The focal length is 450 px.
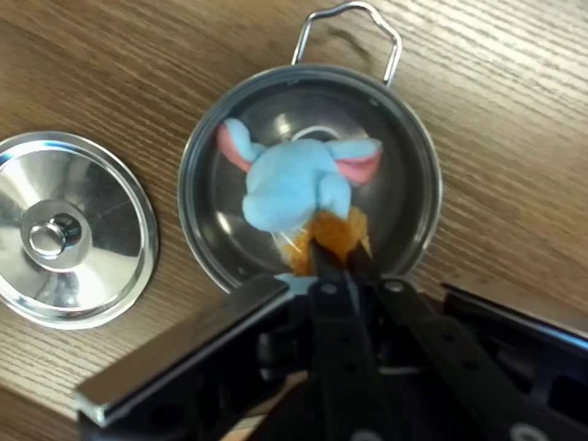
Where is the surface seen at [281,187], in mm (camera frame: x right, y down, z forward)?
(-5, -12, 162)

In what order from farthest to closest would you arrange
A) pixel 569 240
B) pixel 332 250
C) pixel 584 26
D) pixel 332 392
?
pixel 569 240, pixel 584 26, pixel 332 250, pixel 332 392

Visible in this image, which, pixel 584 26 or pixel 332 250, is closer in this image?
pixel 332 250

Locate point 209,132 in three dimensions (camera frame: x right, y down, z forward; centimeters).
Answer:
(-3.6, -3.7, 18.7)

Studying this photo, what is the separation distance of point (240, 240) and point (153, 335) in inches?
2.78

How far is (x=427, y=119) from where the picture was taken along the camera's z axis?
0.199 m

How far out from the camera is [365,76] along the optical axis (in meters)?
0.180

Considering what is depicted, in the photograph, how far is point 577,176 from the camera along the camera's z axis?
202 mm

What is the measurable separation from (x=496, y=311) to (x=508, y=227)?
0.108 meters

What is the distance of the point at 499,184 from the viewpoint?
205 mm

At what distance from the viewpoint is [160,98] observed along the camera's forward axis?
0.201 metres

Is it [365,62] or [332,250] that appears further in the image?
[365,62]

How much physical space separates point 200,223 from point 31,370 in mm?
134

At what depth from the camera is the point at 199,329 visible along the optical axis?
103mm

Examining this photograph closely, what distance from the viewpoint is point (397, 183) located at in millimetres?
202

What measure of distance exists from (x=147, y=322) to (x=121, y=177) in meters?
0.076

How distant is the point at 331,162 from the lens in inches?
6.70

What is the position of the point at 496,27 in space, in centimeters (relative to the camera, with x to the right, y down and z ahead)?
(8.2, -7.9, 18.9)

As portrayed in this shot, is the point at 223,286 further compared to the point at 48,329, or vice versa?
the point at 48,329

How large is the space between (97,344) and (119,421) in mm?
173

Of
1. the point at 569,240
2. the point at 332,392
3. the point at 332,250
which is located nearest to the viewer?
the point at 332,392

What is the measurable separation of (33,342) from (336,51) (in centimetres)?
21.3

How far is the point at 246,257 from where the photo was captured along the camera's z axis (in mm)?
212
